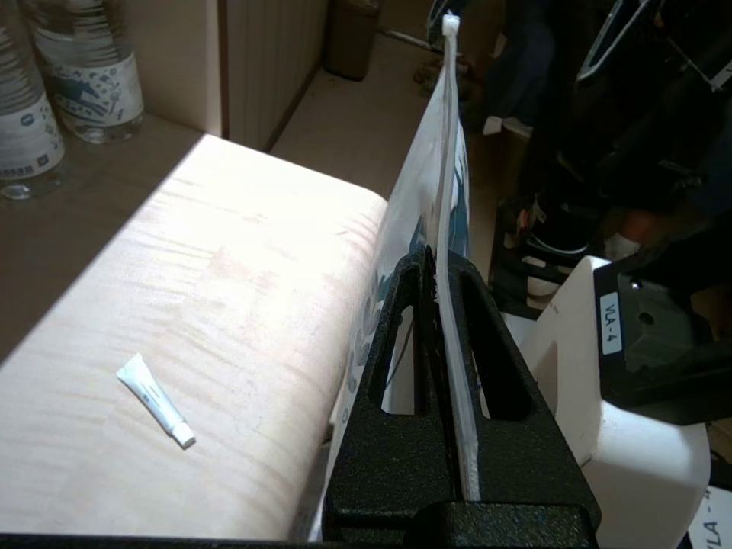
Out of the small white tube seen at (x=155, y=400) and the surface at (x=359, y=46), which one is the farther away?

the surface at (x=359, y=46)

what's the real distance the small white tube seen at (x=155, y=400) to the surface at (x=419, y=41)

about 86.5 inches

I want to know how far the surface at (x=58, y=332) is from the camera.

about 13.8 inches

Based on this photo, what's the distance between the surface at (x=247, y=416) and the surface at (x=359, y=46)?

about 70.5 inches

How far is the surface at (x=339, y=194) from me, looking through this camera?

about 19.1 inches

